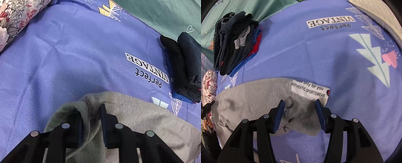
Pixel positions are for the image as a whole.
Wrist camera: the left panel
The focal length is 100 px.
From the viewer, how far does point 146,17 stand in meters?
0.35

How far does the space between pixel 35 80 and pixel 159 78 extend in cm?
30.5

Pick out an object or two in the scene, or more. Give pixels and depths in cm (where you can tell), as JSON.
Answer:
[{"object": "blue bed sheet", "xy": [58, 61], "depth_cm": 19.2}, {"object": "green sheet", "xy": [167, 4]}, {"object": "gray pants", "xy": [142, 121], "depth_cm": 17.2}]

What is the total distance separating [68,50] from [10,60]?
13.6cm

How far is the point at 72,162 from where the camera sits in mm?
112

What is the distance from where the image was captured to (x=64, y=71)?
0.619 feet

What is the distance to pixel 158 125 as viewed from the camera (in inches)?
7.18

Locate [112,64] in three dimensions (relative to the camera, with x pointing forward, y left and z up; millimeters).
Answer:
(226, -27, 37)

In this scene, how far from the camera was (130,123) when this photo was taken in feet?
0.54

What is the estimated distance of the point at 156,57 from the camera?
0.31 m

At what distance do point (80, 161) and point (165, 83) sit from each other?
0.974 ft

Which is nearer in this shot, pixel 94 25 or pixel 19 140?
pixel 19 140

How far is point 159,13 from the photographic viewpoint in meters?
0.30

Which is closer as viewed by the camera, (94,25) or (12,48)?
(12,48)

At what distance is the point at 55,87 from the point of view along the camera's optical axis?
17.1 centimetres

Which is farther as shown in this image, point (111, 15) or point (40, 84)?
point (111, 15)

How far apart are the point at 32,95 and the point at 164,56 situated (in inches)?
16.90

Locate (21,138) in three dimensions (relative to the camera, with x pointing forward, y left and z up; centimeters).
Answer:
(11.2, 12.6, -9.5)
